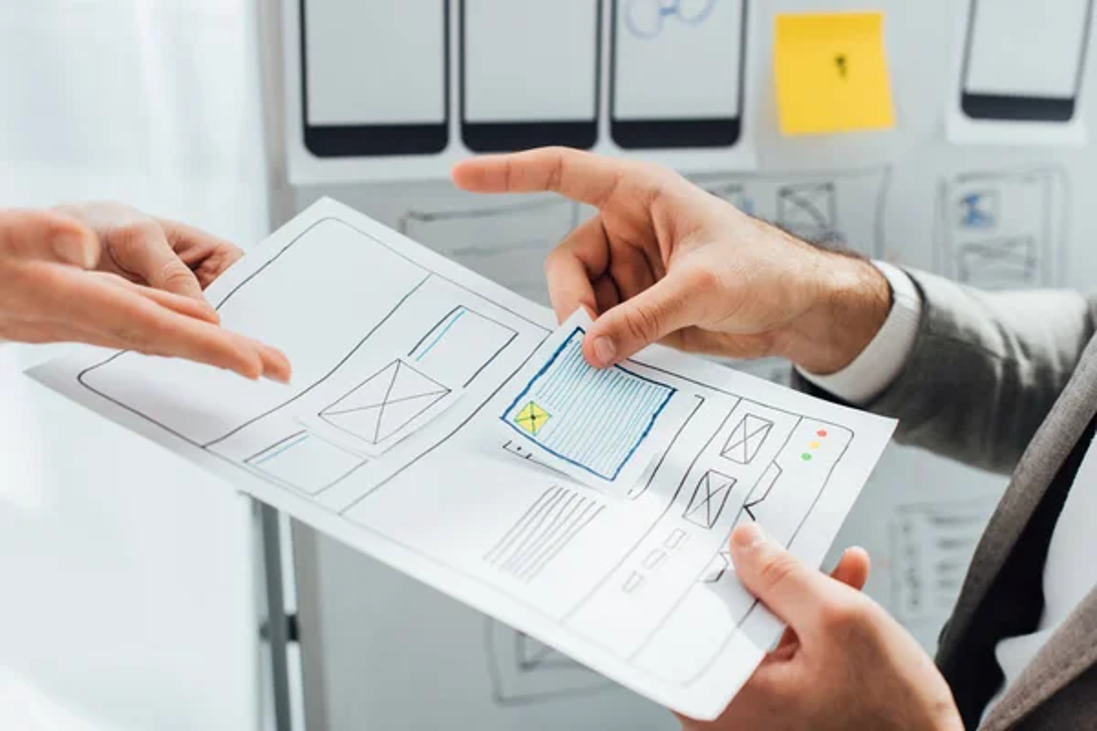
Not the length, the width: how wide is the yellow sticky note?
a) 1 in
b) 3 in
Answer: b
how far between the white shirt cuff located at 880,346 and the yellow sticky note located at 832,74
a) 5 in
b) 7 in
Answer: b
what is distance of the white shirt cuff to the camera
a) 19 in
b) 33 in
c) 7 in
d) 11 in
Answer: b
